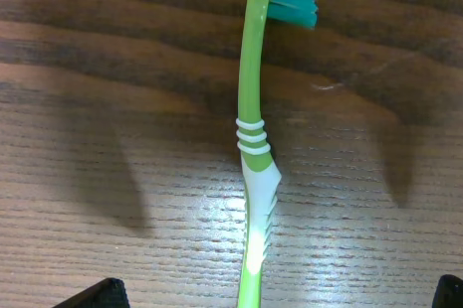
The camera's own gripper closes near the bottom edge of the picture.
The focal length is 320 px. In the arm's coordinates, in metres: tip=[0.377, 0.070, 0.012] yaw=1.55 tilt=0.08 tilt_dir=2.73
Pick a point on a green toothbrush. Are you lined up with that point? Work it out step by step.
Green toothbrush: at (261, 195)
Spot straight below the gripper: (269, 260)
Gap right in the image ≈ -0.003 m
Gap up in the image ≈ 0.027 m
Image right, in the arm's axes = (cos(yaw), sin(yaw)) = (cos(1.55), sin(1.55)) = (0.021, 1.000)
Image up, in the arm's axes = (-sin(yaw), cos(yaw)) = (-1.000, 0.021)
Move = gap right × image right + gap up × image up = -0.003 × (0.021, 1.000) + 0.027 × (-1.000, 0.021) = (-0.027, -0.002) m
Goal = tip + move = (0.377, 0.070) + (-0.027, -0.002) = (0.350, 0.068) m
Distance to move = √((-0.027)² + (-0.002)²) = 0.027 m
Lined up (within 0.02 m)? 0.027 ≥ 0.02, so no
